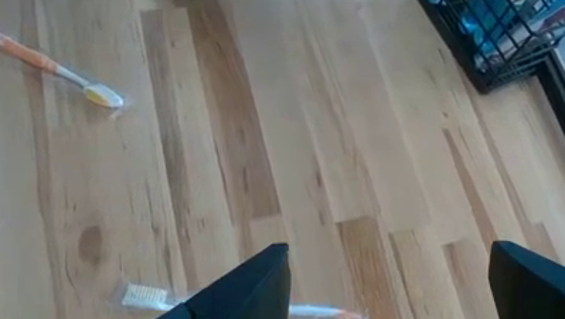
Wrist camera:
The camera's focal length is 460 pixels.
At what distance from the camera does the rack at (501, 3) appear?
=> 42.7 cm
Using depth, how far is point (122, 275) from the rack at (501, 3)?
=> 42.2 cm
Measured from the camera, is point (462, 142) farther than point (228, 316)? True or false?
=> True
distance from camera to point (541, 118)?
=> 47.0 cm
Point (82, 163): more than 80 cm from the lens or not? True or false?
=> False
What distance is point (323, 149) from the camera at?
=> 43.7 cm
